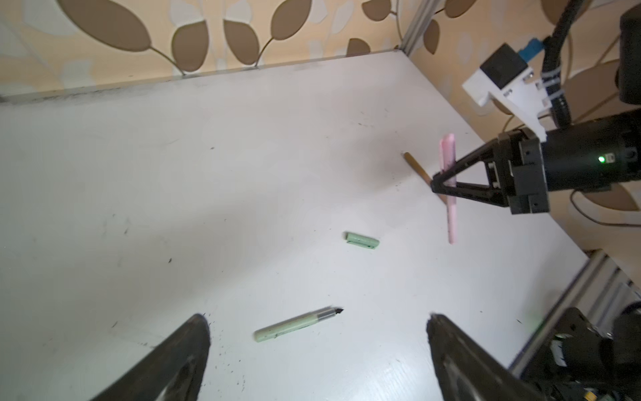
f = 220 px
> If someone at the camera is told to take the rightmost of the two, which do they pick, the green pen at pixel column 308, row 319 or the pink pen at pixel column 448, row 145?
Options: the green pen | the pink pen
the pink pen
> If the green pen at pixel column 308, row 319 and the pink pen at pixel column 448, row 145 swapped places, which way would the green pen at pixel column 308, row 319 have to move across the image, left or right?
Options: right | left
right
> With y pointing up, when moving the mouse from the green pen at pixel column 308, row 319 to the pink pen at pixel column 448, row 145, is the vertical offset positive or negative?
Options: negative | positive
positive
